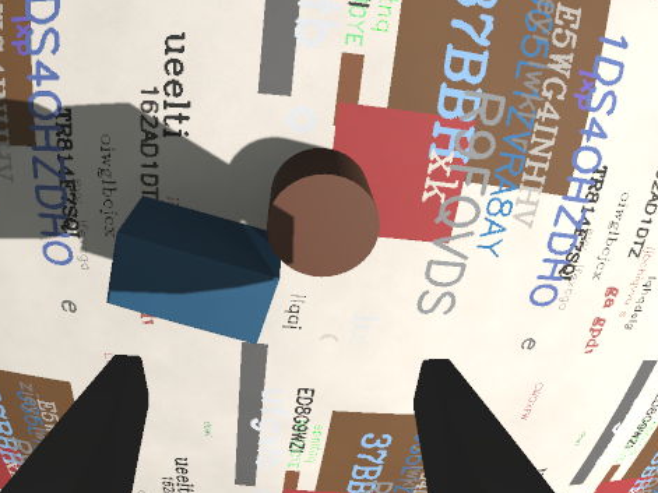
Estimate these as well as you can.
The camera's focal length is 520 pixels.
[request] Which one is closer up, the block at pixel [194, 270] or the spot at [308, 462]?
[reply] The block at pixel [194, 270]
[request] Is the spot at [312, 264] nearer the camera than the spot at [208, 404], or is it the reverse?
[reply] The spot at [312, 264]
[request] Camera distance of the spot at [231, 331], in centimeters?
[reply] 18.3 cm
[request] Depth to the cylinder at pixel [322, 214], please. [centimeters]
[reply] 17.0 cm
